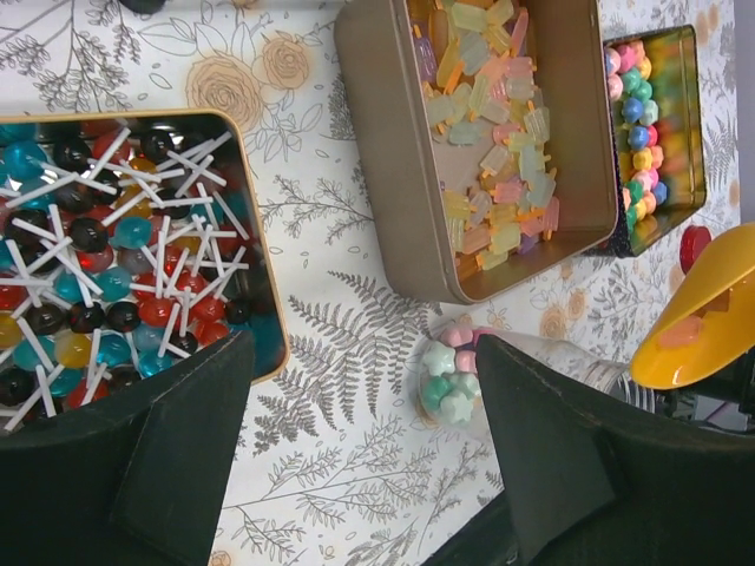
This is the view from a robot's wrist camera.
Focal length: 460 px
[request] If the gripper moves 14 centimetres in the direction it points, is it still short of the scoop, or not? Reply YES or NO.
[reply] NO.
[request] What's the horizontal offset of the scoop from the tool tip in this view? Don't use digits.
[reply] Right seventeen centimetres.
